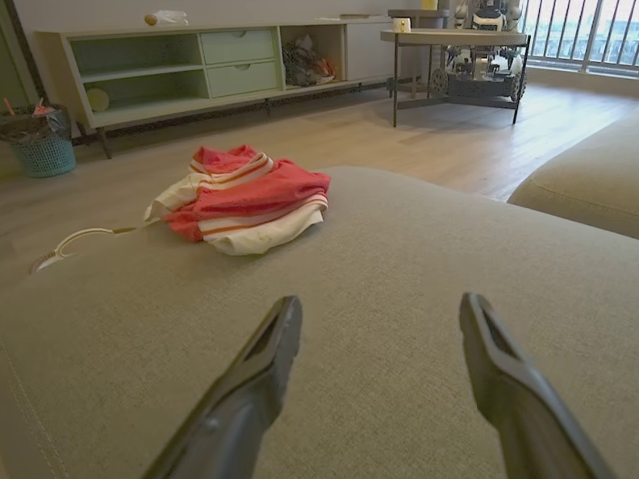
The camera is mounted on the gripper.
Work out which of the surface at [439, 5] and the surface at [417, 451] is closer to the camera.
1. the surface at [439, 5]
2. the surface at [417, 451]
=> 2.
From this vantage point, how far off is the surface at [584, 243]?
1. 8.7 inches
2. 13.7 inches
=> 2.
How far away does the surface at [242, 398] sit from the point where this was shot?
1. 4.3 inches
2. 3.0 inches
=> 2.
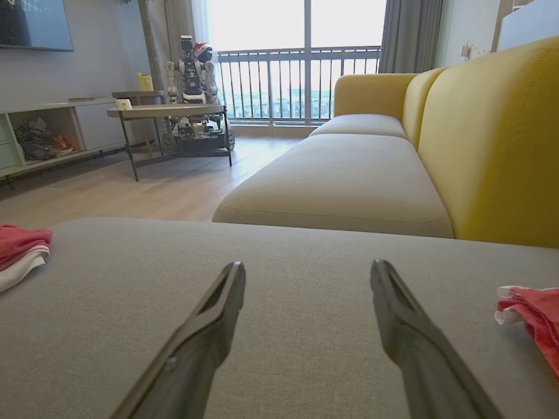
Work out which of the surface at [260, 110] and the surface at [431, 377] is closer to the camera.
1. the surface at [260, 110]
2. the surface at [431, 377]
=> 2.
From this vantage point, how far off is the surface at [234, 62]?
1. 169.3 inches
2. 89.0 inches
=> 1.
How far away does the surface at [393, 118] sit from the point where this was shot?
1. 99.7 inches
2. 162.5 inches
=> 1.
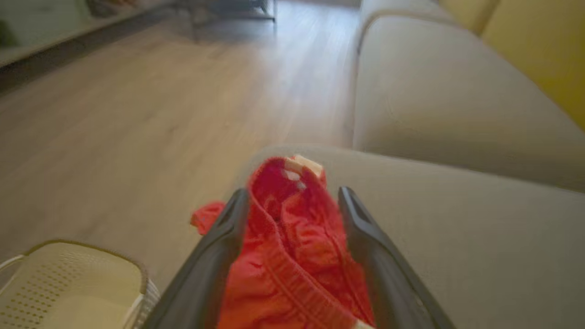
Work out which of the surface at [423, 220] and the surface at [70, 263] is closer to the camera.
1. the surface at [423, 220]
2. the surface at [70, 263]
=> 1.
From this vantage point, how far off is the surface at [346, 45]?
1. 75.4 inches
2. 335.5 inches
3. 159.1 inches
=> 1.
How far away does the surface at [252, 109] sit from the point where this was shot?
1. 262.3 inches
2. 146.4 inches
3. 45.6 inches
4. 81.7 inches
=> 3.
